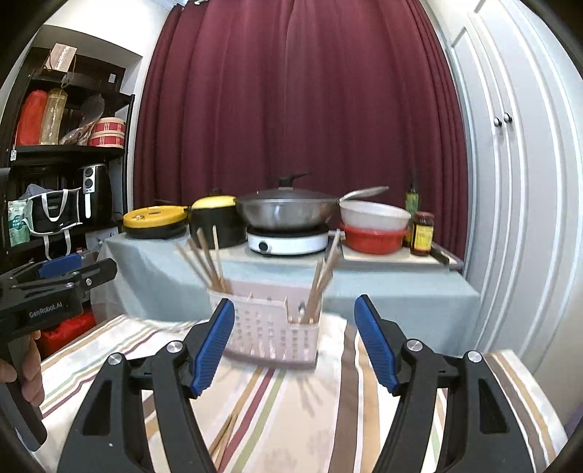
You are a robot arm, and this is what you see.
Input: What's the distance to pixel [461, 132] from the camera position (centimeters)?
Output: 63.2 cm
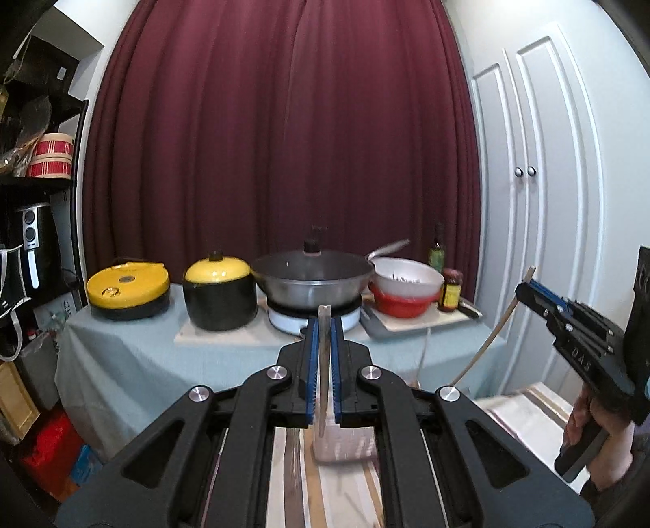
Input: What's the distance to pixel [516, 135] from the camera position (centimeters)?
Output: 67.8 cm
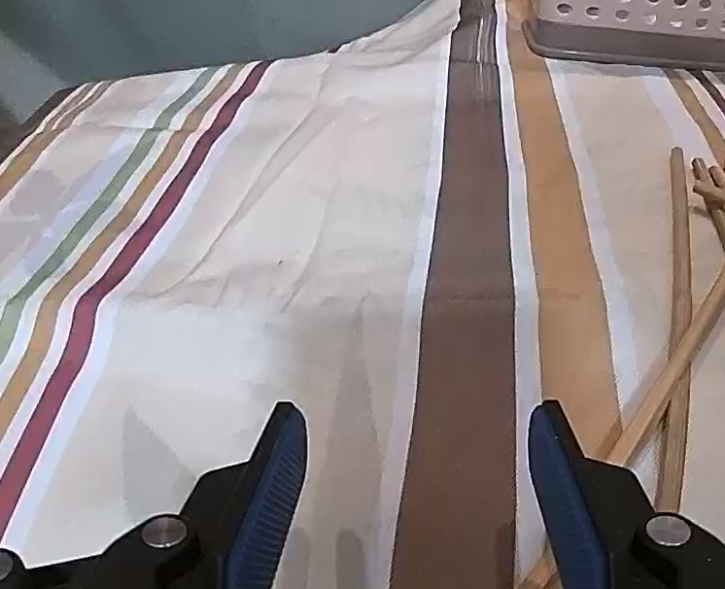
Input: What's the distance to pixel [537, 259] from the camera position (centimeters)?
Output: 22.1 cm
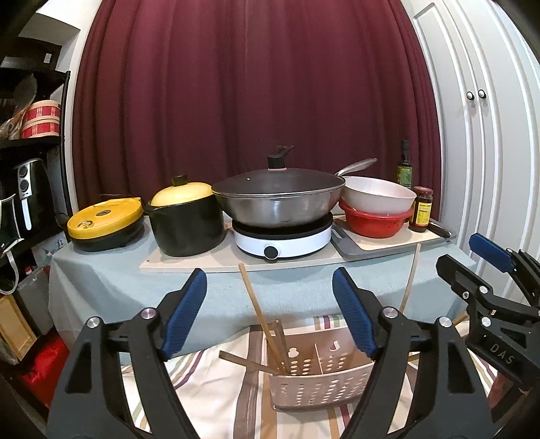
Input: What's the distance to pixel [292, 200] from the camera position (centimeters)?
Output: 38.8 cm
